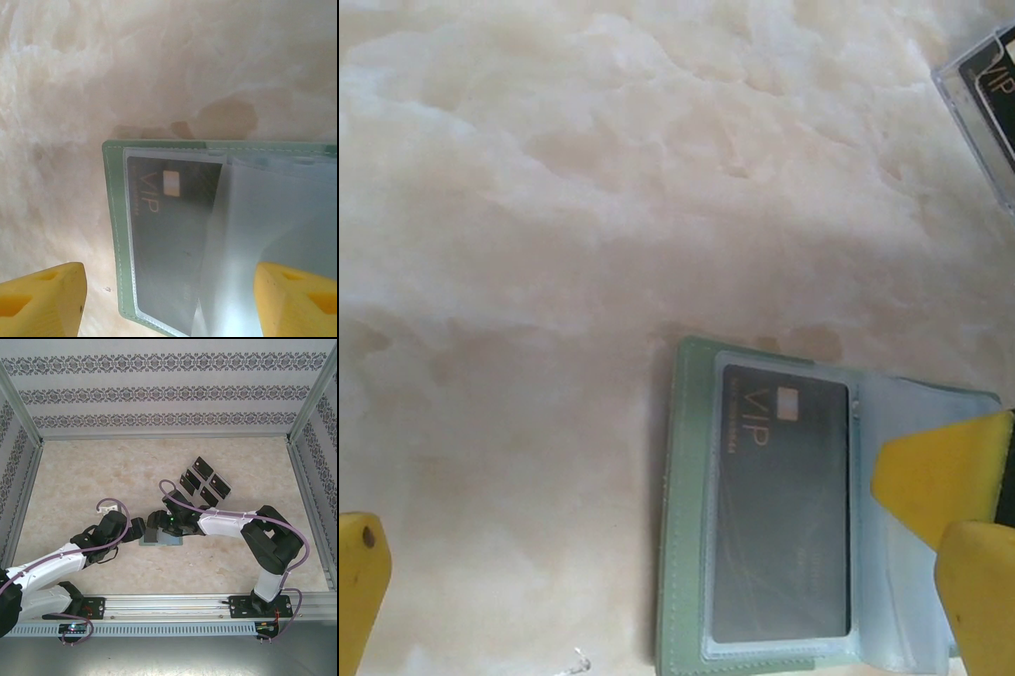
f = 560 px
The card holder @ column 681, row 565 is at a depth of 16.5 cm.
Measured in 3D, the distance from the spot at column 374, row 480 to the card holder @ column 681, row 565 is 9.0 cm.
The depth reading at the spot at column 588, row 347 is 17.7 cm.
